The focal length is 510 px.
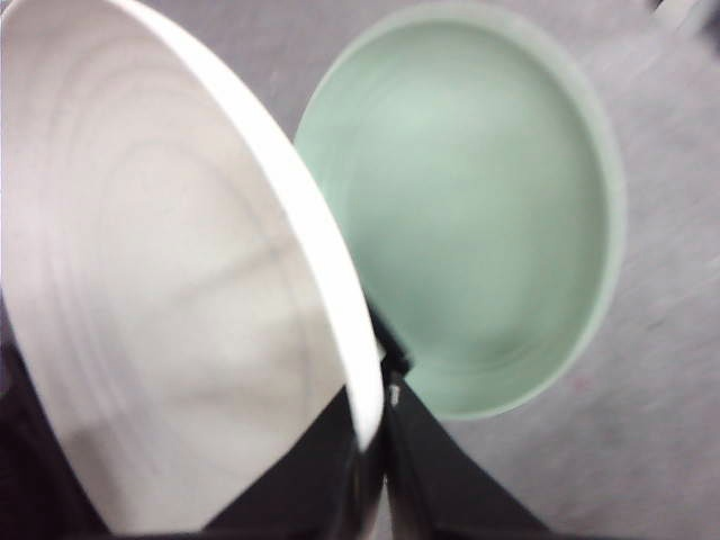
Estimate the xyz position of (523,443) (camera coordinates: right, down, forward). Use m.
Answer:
(0.093, 0.110, 0.322)

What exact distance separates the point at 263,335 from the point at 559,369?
0.453 ft

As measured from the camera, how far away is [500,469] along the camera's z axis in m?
0.311

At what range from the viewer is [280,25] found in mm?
481

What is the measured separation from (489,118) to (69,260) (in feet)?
0.645

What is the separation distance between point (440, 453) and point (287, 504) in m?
0.028

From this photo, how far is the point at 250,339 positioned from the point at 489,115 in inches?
6.24

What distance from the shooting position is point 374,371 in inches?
4.06

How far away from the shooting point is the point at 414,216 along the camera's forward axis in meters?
0.293

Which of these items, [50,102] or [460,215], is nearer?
[50,102]

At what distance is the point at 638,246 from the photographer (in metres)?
0.424

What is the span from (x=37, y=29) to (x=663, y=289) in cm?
42.3

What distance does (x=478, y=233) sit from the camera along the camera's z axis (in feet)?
0.881

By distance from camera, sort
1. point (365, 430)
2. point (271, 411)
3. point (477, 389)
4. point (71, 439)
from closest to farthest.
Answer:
1. point (365, 430)
2. point (271, 411)
3. point (71, 439)
4. point (477, 389)

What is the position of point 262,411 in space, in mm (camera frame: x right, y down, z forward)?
(-37, 47, 168)

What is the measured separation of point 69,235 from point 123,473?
0.318 feet

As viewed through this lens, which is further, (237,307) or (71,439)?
(71,439)

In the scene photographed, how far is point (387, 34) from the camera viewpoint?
0.827 ft

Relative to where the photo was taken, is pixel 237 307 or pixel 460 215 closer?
pixel 237 307

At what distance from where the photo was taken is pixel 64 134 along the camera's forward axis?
0.579 feet

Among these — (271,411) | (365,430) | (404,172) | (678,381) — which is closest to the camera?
(365,430)

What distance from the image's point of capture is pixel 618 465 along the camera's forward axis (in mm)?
325

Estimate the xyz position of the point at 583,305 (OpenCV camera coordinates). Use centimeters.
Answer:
(9.2, 1.6, 22.5)
